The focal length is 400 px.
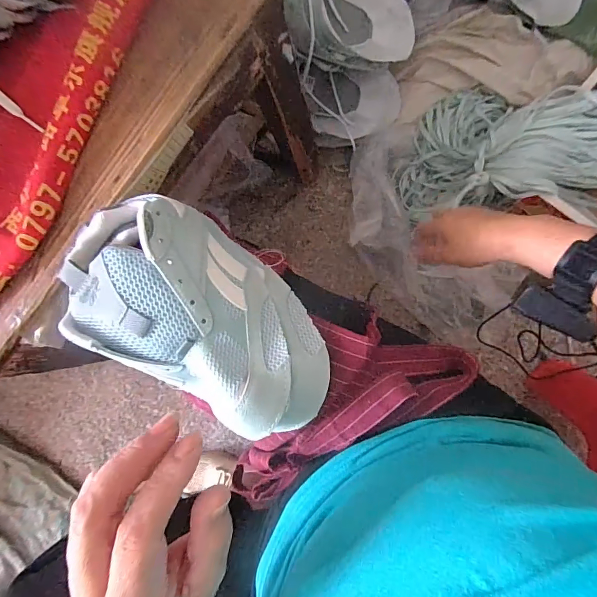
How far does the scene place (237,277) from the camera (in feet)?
1.081

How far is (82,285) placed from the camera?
1.011 ft

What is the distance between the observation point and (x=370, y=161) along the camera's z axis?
676mm

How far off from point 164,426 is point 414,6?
0.810m

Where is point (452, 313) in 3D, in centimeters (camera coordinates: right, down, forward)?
(27.2, 2.7, 70.1)

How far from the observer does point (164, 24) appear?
13.00 inches

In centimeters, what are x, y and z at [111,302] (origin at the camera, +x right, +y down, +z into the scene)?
(-14.2, 0.3, 30.3)

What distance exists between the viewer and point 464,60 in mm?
696

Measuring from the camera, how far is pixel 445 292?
69.8 centimetres

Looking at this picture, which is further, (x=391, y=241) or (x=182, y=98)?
(x=391, y=241)

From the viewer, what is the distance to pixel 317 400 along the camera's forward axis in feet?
1.071

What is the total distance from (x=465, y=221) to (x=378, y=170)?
0.279m

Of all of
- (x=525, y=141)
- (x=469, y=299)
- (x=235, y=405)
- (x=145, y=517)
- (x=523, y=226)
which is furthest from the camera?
(x=469, y=299)

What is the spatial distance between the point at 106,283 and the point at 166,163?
5.13 inches

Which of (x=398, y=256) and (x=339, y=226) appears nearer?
(x=398, y=256)

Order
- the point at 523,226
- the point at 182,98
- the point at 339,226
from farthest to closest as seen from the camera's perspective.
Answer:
the point at 339,226
the point at 523,226
the point at 182,98

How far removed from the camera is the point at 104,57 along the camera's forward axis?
324mm

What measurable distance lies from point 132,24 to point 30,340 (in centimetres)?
28.6

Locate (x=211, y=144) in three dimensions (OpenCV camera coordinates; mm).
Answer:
(-127, -224, 580)

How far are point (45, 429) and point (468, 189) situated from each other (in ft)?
3.154

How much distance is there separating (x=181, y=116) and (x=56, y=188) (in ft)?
0.402

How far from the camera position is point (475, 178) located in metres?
0.596

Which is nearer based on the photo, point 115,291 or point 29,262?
point 115,291
